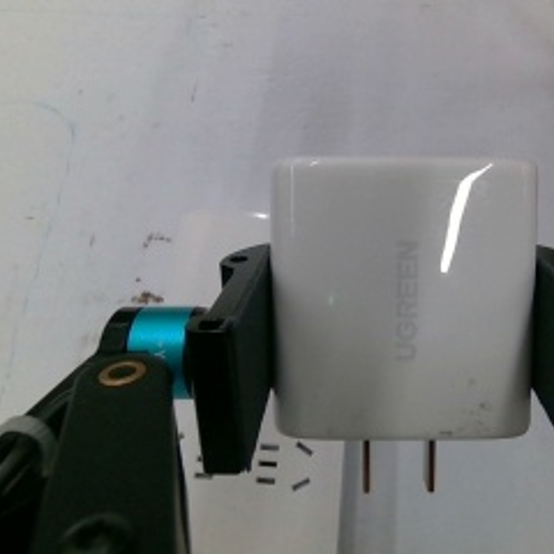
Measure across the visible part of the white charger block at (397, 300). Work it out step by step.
Actual span ~ 4.1 cm
Edge pixels: (275, 300), (532, 300)
Apparent span = 532 - 275 = 257 px
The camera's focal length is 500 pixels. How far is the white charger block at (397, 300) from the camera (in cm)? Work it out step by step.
Depth = focal length * actual span / apparent span = 500 * 4.1 / 257 = 8.0 cm
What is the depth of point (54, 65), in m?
0.307
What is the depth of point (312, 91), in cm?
30.0
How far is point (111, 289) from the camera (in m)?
0.258
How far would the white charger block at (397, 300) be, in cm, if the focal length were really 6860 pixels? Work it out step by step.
Depth = focal length * actual span / apparent span = 6860 * 4.1 / 257 = 109.4 cm
